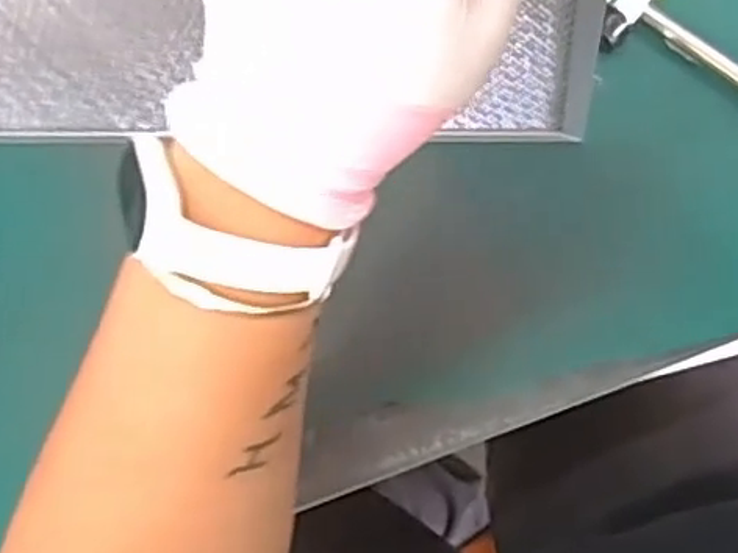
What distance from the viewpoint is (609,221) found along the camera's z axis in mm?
483

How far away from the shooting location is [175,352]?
0.986 feet

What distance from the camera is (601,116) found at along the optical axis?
48.0 centimetres

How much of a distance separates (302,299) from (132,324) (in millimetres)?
54

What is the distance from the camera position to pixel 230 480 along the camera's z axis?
32.1 centimetres

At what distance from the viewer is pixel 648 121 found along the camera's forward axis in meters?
0.475

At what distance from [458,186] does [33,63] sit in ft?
0.686

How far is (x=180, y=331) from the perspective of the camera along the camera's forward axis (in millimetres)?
298

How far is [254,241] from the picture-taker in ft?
0.931

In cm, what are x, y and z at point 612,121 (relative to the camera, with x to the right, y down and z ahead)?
(13.2, -8.4, 48.0)

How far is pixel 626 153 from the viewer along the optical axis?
47.9 cm

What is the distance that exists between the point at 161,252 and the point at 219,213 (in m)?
0.019

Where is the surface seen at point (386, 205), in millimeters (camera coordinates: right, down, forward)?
(10, -37, 481)

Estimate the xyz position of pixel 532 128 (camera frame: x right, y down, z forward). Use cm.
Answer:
(6.8, -6.1, 37.3)

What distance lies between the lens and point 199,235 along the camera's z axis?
0.281 m

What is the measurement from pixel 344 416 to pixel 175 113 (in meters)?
0.221

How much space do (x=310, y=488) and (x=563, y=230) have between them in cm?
18.0
